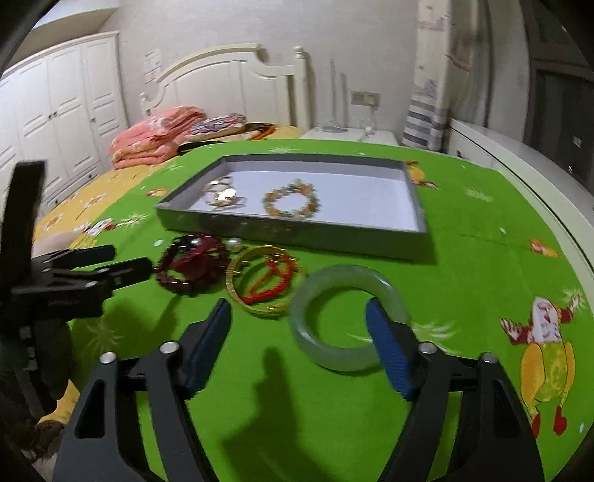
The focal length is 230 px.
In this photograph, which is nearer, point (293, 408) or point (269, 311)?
point (293, 408)

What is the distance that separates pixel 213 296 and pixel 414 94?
1.226 m

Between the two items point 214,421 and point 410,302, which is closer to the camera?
point 214,421

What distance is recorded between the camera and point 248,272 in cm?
19.5

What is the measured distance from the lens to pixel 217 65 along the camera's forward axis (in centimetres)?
116.9

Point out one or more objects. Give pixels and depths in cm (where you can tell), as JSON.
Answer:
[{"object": "dark red bead bracelet", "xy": [192, 263]}, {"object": "grey tray", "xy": [297, 231], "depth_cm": 19.9}, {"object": "pale green jade bangle", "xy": [346, 318]}, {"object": "green tabletop", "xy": [463, 259], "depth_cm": 18.2}, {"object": "beaded bracelet", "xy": [291, 198]}, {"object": "gold ornament", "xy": [222, 194], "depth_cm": 27.9}]

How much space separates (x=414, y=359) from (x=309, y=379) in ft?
0.251

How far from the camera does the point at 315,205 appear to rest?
256mm

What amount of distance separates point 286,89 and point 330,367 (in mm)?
1521

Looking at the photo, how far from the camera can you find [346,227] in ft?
0.598

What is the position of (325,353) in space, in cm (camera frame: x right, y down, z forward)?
(1.5, 6.2, 12.1)

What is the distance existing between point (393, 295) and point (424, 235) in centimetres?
6.1

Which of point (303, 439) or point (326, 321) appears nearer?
point (303, 439)

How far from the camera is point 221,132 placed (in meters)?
1.077

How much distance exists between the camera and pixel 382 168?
0.303 metres

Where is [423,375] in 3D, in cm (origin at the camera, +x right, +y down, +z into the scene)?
(4.3, 4.5, 6.1)

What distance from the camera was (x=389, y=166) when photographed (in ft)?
0.980

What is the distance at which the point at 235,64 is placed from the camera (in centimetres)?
114.9
